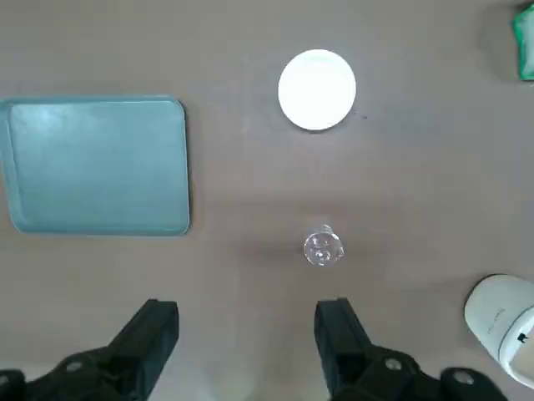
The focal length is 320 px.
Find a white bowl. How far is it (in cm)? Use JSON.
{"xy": [318, 90], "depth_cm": 50.7}
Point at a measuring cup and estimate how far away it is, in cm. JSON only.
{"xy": [322, 249], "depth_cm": 59.1}
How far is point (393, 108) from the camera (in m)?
0.54
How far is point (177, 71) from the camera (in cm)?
54.8
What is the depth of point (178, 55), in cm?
54.3
